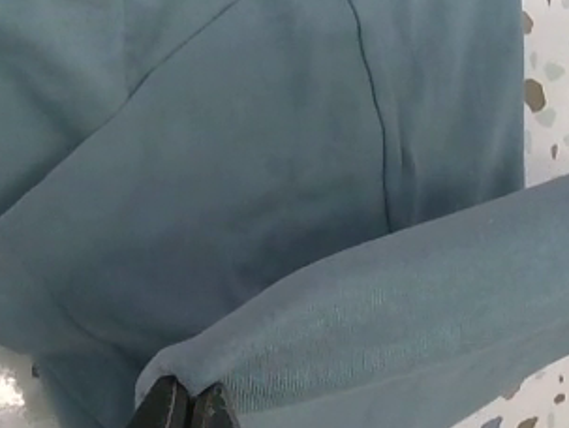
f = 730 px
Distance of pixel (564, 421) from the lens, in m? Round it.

0.45m

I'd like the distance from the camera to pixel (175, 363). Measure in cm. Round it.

15cm

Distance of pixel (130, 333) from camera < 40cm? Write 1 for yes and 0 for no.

1

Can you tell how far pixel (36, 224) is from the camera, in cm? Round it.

25cm

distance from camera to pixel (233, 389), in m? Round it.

0.15m

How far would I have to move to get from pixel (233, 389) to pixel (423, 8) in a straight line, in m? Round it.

0.26m

